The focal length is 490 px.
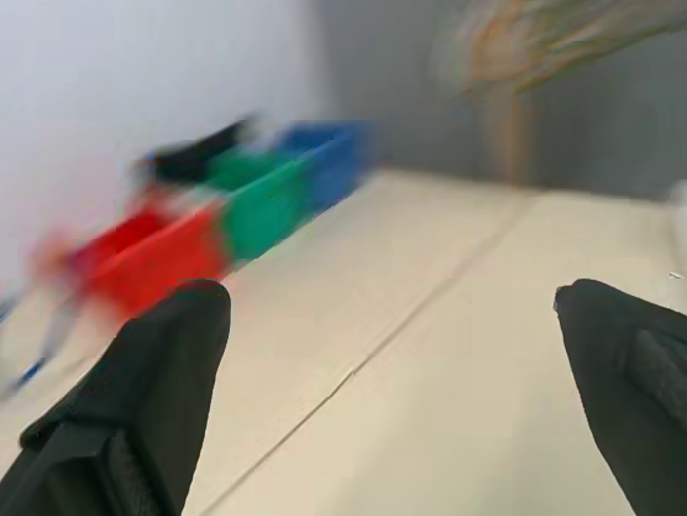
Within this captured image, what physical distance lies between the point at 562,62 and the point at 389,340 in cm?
29.7

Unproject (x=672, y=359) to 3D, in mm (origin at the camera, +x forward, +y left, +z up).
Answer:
(63, -44, -14)

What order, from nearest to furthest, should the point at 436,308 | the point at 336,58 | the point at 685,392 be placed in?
the point at 685,392
the point at 436,308
the point at 336,58

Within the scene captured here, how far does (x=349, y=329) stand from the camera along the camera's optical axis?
0.374 m

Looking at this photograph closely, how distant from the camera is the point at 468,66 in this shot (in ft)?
1.528

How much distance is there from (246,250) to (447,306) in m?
0.237

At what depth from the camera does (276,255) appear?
0.522 metres

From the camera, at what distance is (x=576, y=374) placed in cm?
9.1

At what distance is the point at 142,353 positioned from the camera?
2.65 inches

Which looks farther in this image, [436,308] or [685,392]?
[436,308]

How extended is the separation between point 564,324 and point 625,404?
2.5 centimetres

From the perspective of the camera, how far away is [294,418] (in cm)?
30.2

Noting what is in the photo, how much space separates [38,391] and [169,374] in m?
0.398

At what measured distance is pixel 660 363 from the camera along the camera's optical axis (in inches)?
2.56

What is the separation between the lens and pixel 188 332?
0.077 m

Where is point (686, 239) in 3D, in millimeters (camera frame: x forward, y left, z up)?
(393, -286, 16)

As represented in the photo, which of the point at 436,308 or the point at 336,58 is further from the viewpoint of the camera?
the point at 336,58

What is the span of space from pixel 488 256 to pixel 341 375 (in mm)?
182

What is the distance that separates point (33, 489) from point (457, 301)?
0.349 m

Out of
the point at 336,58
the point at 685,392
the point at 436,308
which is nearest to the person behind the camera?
the point at 685,392

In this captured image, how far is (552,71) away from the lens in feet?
1.439

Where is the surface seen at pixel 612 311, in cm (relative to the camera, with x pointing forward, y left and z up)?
(7.7, -4.3, -0.9)
